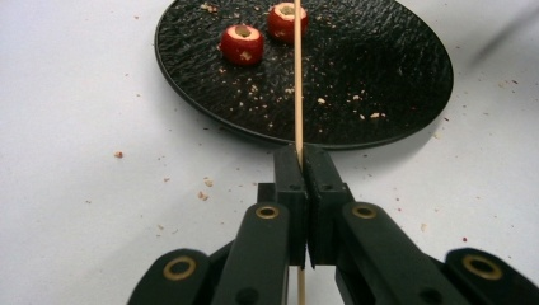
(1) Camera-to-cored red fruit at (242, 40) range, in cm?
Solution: Depth: 17.9 cm.
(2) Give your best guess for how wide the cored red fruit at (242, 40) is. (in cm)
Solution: About 2.9 cm.
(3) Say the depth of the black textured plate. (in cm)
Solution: 20.1 cm or so.
